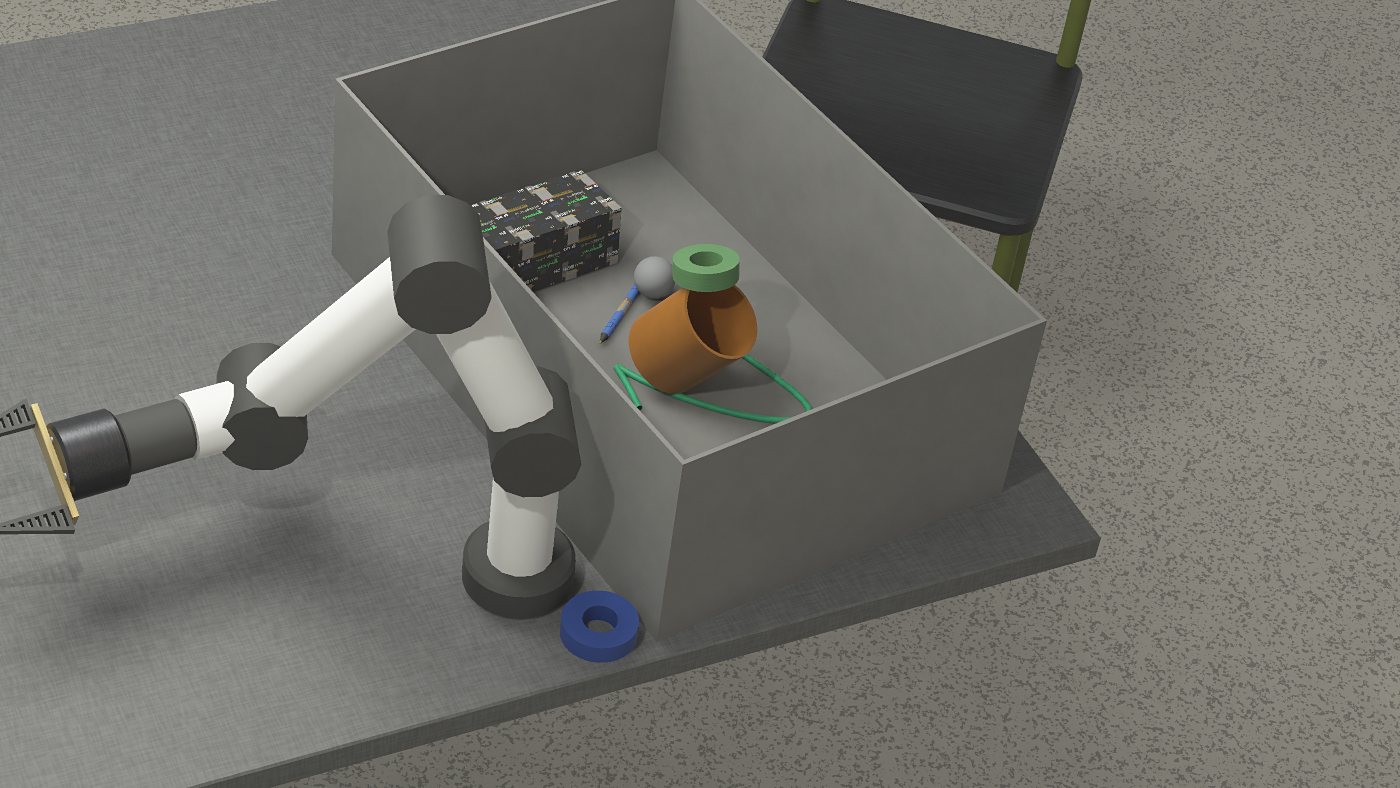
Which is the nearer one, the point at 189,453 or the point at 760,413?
the point at 189,453

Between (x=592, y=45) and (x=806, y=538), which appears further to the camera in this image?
(x=592, y=45)

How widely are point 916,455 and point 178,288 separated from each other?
0.765 metres

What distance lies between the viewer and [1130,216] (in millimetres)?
4282

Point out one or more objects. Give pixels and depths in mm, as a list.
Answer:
- mug [692,337]: 2470 mm

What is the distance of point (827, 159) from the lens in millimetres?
2575

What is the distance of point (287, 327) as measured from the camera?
2.576 meters

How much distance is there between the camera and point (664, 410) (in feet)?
8.346

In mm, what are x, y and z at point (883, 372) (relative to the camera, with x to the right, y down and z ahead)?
(183, -21, 2613)

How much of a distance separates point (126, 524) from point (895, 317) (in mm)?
762

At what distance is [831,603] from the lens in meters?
2.383

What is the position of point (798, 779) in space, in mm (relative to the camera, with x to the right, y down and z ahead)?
(125, 491, 3333)

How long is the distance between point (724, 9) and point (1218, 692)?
1.652 metres

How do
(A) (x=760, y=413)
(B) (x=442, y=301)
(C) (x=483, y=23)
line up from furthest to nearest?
(C) (x=483, y=23), (A) (x=760, y=413), (B) (x=442, y=301)

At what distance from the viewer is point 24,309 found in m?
2.553

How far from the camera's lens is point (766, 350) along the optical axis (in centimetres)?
262.6

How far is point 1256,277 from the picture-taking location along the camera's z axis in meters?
4.200

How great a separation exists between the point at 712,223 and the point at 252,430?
678mm
